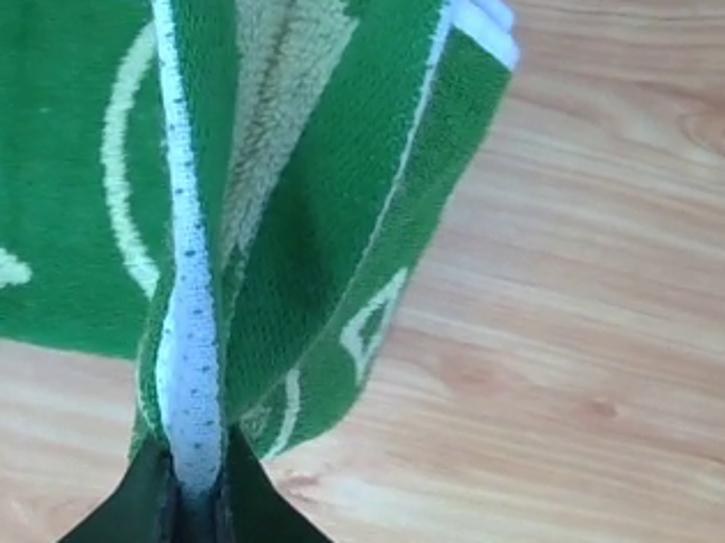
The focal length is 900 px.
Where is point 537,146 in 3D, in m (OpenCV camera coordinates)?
(0.053, -0.038, 0.292)

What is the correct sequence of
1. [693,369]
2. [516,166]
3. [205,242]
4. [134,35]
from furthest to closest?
[693,369], [516,166], [134,35], [205,242]

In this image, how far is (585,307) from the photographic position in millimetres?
310

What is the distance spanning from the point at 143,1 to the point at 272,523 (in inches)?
8.06

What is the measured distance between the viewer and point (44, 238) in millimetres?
277

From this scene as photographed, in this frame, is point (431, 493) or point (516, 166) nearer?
point (516, 166)

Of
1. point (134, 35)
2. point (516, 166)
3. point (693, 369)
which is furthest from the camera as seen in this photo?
point (693, 369)

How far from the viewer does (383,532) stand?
33.1cm

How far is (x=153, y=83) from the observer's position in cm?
27.2

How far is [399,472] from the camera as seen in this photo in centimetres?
32.4

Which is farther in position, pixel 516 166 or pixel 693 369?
pixel 693 369

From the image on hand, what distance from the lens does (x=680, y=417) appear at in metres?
0.325

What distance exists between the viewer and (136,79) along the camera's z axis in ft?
0.886

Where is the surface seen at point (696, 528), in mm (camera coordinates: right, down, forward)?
(118, 93, 339)

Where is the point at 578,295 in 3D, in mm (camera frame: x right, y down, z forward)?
(69, 8, 308)

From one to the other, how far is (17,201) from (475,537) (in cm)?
20.3

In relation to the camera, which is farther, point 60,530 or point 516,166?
point 60,530

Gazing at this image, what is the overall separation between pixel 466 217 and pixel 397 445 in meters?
0.085

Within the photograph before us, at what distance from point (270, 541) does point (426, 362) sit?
0.726 ft

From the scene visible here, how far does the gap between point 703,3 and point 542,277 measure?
0.092 metres

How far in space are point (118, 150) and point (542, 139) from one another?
131 mm

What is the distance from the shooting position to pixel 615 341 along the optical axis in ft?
1.032

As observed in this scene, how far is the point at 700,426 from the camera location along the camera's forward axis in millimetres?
327
